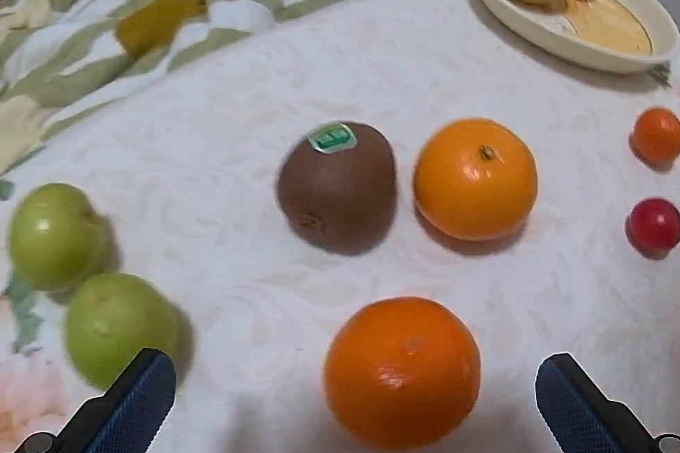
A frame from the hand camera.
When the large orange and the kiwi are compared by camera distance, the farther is the kiwi.
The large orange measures 6 cm across.
